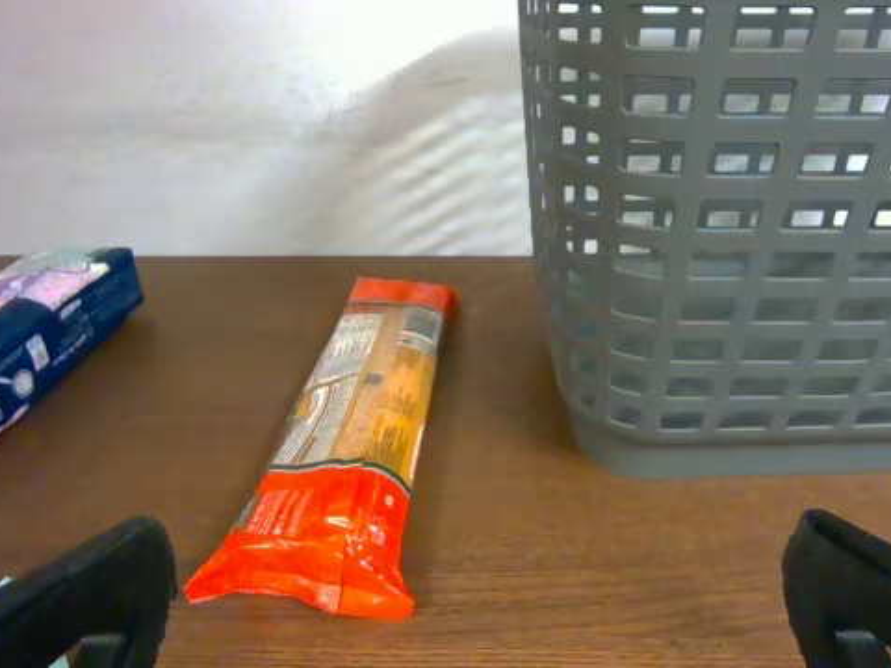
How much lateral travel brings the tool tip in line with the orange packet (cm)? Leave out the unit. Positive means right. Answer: -7.8
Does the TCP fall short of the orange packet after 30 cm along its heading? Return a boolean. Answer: false
